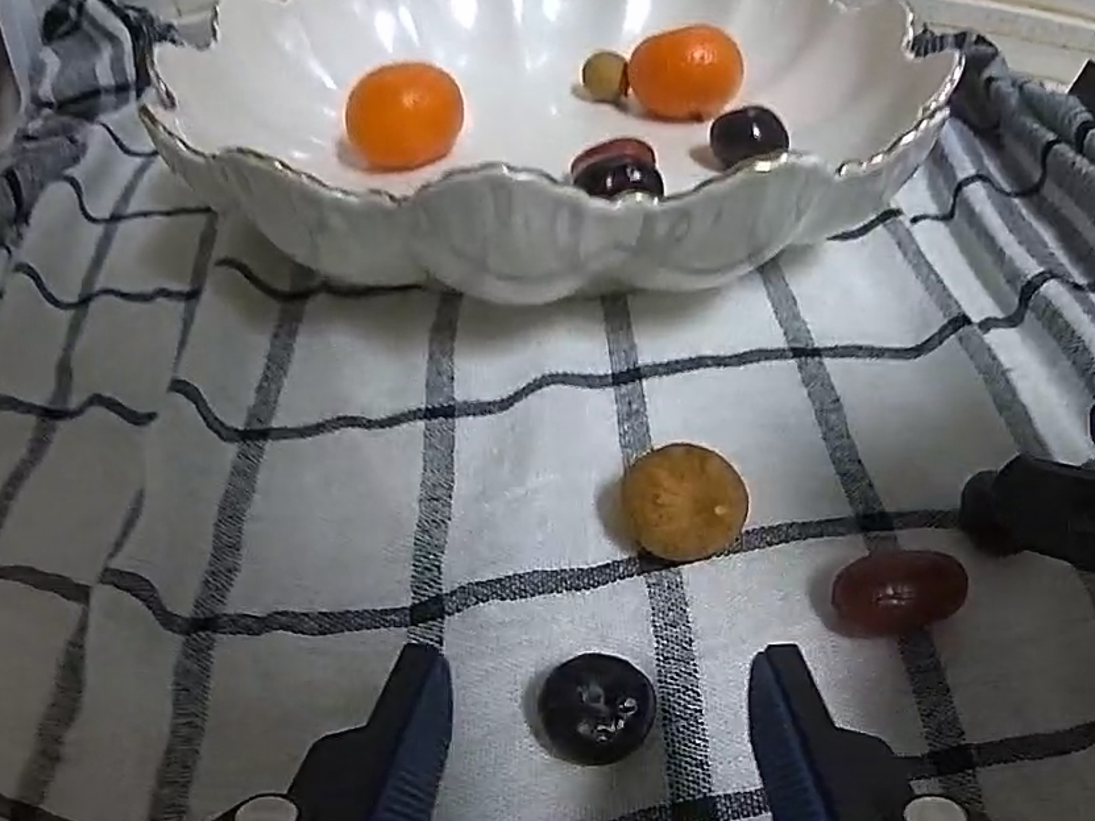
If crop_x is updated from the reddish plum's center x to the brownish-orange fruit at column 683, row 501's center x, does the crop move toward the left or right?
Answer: left
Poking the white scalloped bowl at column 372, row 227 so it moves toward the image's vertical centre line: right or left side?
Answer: left
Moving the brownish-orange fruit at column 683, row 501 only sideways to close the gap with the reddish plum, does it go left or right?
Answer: right
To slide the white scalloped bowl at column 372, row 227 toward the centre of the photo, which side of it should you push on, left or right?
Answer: left
